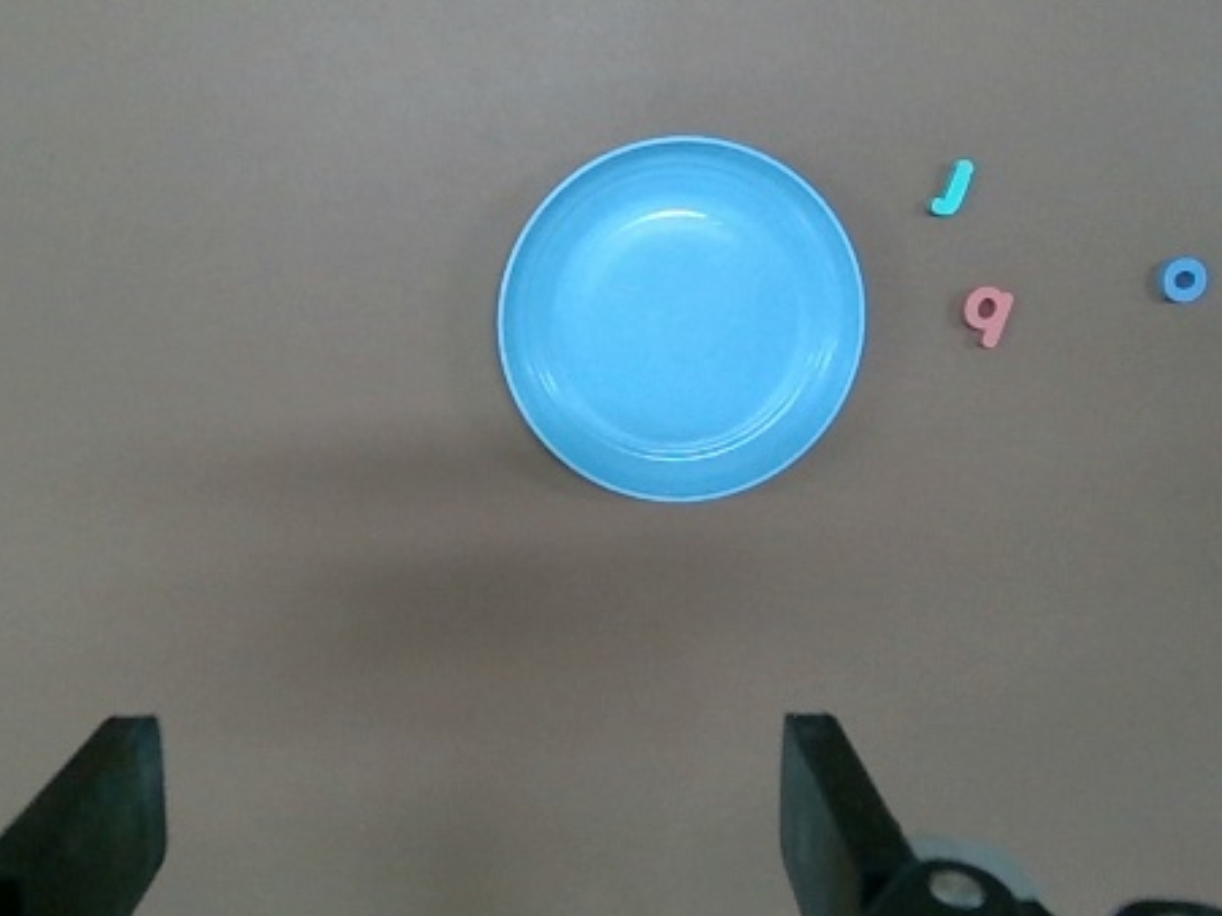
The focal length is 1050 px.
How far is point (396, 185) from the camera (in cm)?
57.8
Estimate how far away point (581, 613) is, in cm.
61.2
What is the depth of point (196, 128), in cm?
57.2
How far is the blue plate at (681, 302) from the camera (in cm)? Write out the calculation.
Real size ≈ 19.6 cm
Edges: (499, 319), (862, 319)
Apparent size = 862 − 499 = 363 px
Distance from the camera = focal length × real size / apparent size = 1050 × 19.6 / 363 = 56.7 cm
